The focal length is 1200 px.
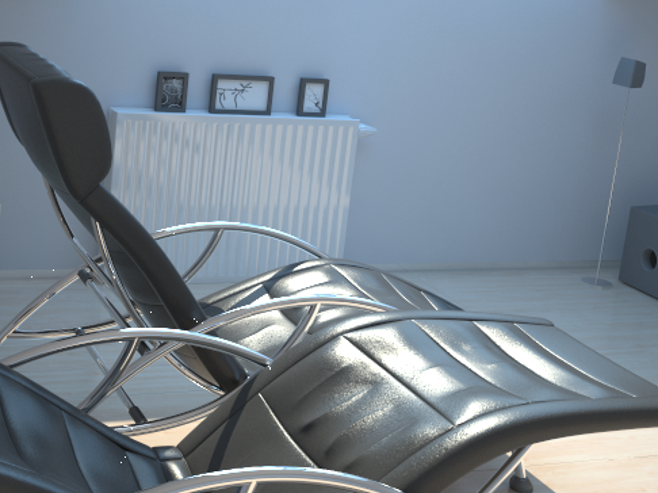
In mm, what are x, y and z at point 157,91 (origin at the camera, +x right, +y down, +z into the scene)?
(-765, -692, 5299)

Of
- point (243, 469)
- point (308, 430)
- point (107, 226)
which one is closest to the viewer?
point (243, 469)

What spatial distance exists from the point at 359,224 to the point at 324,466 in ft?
10.9

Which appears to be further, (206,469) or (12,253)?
(12,253)

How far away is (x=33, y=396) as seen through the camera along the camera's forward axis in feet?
9.00

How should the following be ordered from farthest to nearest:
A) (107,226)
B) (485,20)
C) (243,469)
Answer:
(485,20) > (107,226) > (243,469)

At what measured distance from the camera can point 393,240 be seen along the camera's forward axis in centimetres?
613

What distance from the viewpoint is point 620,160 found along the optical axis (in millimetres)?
6611

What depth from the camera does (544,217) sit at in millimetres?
6501

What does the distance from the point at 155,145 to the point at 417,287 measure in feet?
5.07

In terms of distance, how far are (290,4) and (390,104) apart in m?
0.75

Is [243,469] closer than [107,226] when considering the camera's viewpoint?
Yes

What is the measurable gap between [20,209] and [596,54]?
3.08 m

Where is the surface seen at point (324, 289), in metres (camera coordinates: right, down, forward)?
(-0.02, 0.14, 4.02)

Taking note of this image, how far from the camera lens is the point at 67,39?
510 centimetres

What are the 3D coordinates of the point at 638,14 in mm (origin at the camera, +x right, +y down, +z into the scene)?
(1611, -1218, 6383)

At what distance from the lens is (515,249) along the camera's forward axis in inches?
255

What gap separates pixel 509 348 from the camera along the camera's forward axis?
3147 millimetres

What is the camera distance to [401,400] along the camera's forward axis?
2840 mm

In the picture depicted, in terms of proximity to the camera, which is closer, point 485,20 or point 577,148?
point 485,20

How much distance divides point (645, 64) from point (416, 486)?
4079 millimetres

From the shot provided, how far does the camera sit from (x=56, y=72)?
3.06m

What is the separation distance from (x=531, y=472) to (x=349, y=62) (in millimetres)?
2372
